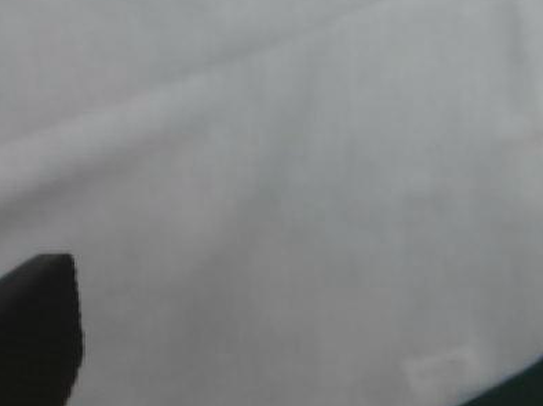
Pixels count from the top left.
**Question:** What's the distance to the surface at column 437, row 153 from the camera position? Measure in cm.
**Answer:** 18.1 cm from the camera.

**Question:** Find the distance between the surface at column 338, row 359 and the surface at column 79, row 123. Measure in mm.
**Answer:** approx 99 mm

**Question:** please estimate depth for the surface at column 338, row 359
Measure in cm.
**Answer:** Depth: 20.4 cm.

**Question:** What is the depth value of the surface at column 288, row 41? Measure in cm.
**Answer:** Around 16.6 cm.

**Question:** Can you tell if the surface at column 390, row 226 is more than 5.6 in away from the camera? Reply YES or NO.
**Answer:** YES

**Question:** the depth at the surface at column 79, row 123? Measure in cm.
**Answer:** The depth is 17.1 cm.

